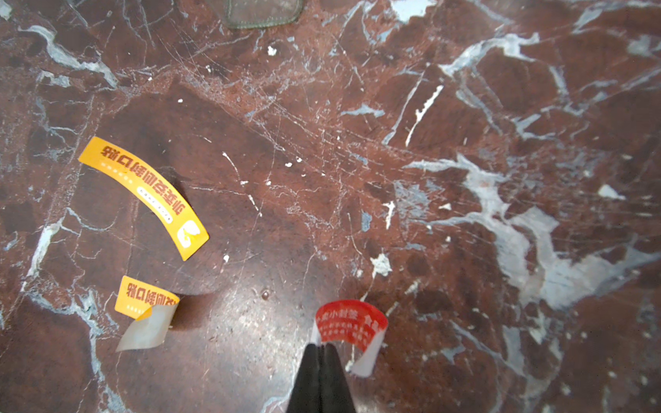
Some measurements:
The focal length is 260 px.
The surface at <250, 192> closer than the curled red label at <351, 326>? No
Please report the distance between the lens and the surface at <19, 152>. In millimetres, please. 184
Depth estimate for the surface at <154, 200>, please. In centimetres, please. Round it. 15
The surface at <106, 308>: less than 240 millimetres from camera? Yes
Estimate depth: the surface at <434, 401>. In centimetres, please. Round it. 11
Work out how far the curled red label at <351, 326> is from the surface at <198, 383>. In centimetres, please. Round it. 9
